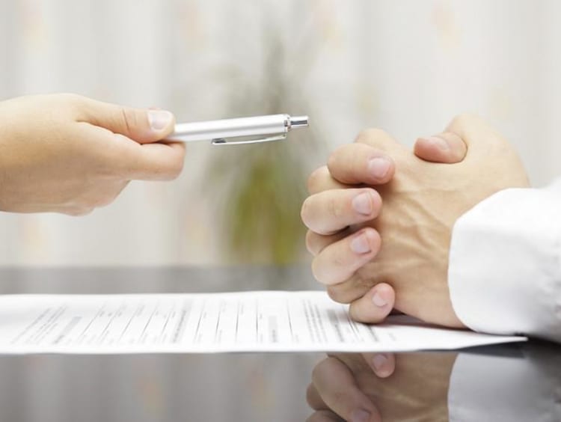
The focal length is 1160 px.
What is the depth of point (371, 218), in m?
0.697
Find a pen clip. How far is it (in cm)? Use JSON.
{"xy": [249, 140], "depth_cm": 78.1}
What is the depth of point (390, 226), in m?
0.711
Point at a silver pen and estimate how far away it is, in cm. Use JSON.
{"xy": [239, 129], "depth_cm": 73.6}
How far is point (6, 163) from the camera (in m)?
0.726
